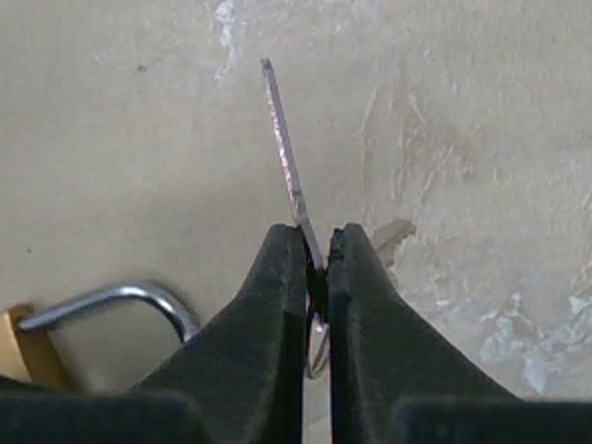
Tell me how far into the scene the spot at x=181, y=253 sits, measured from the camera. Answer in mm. 295
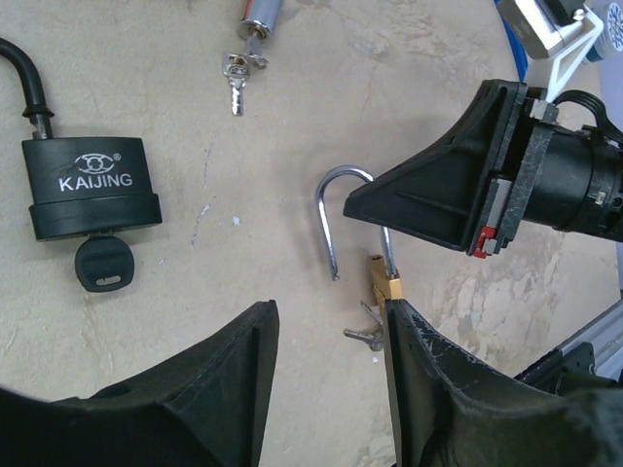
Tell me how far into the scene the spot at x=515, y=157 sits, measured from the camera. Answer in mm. 220
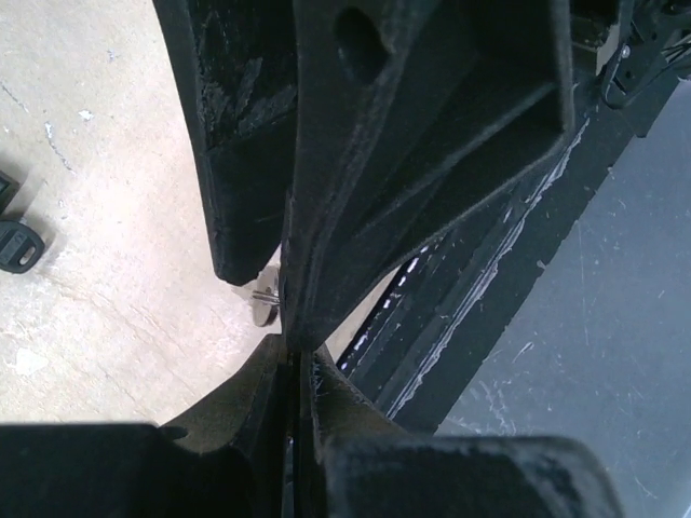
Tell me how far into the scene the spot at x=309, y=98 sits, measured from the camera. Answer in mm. 68
